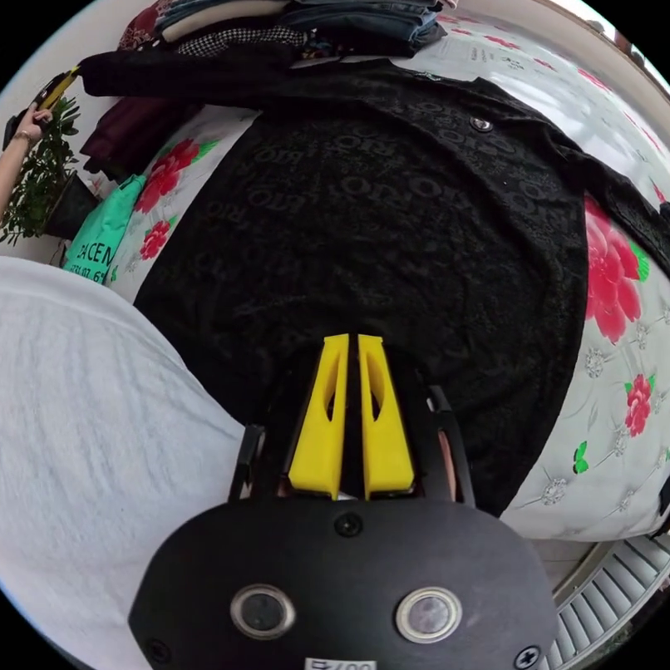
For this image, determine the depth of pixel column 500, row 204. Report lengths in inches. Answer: 8.7 inches
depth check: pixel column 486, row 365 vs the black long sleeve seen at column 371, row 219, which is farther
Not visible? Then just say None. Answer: the black long sleeve seen at column 371, row 219
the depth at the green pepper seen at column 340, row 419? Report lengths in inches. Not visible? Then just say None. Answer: None
